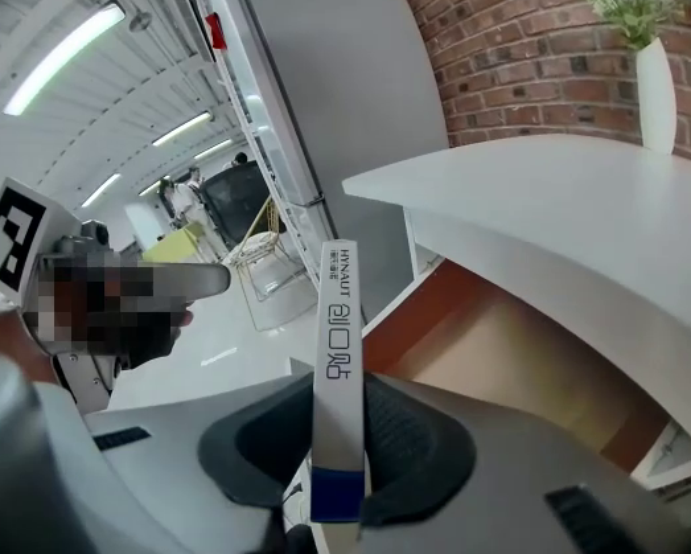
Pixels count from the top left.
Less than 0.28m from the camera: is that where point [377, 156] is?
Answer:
Nope
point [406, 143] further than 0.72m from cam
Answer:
Nope
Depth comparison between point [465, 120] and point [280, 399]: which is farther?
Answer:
Point [465, 120]
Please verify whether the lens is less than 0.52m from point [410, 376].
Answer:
Yep
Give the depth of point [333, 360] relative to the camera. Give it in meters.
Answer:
0.093m
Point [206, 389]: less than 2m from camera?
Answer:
Yep
